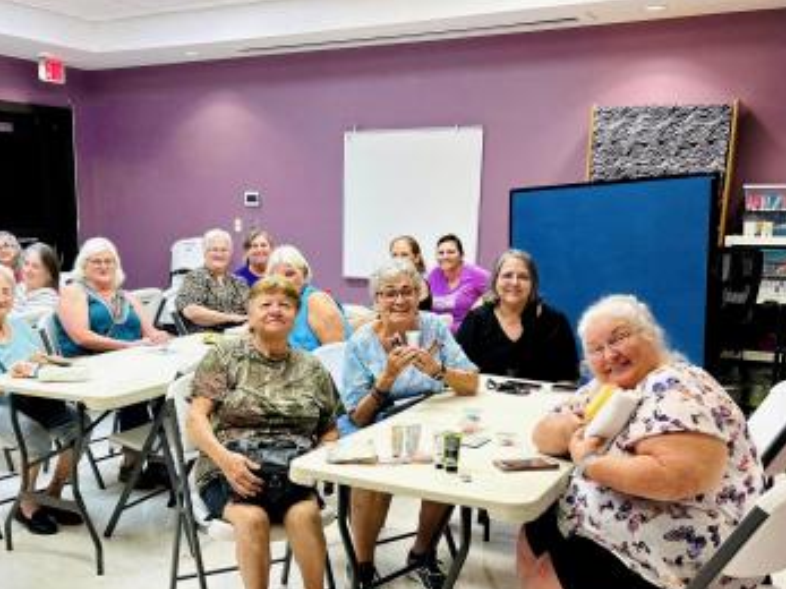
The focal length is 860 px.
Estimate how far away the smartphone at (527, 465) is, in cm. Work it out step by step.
Edges: (494, 465), (560, 462)
True size parallel to the image plane ≈ 16.4 cm
Size in pixels = √((560 − 494)² + (465 − 462)²) = 66 px
Depth = focal length × true size / size in pixels = 860 × 16.4 / 66 = 213.7 cm
